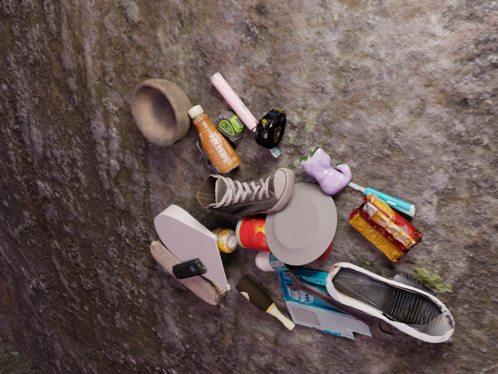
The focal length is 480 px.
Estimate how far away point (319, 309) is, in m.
1.112
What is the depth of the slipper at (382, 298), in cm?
98.1
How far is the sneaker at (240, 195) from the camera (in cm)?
104.4
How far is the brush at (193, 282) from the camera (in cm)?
139.8
